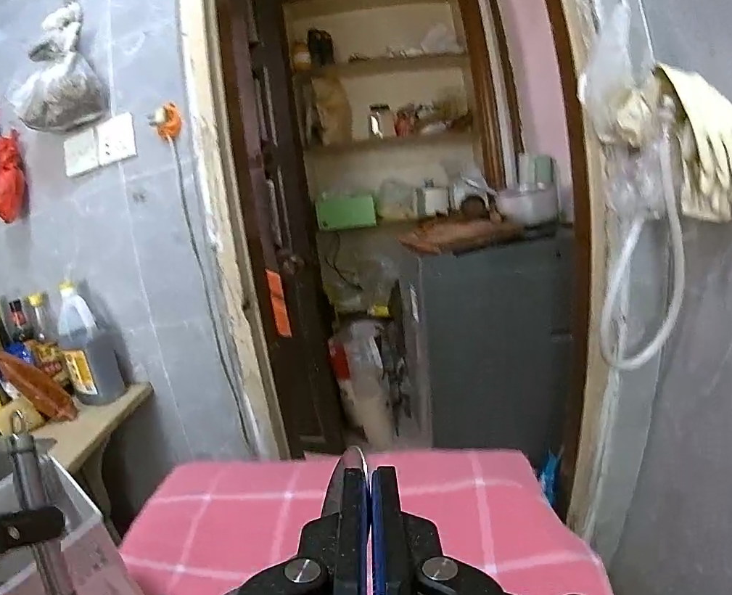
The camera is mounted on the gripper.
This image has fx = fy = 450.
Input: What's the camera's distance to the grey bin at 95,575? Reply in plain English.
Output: I'd estimate 0.248 m.
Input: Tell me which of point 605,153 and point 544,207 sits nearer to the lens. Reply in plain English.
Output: Point 605,153 is closer.
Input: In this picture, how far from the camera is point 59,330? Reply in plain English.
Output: Roughly 0.756 m.
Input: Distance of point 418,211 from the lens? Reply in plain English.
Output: Roughly 1.935 m from the viewpoint.
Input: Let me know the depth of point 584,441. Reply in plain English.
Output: Looks like 0.880 m.
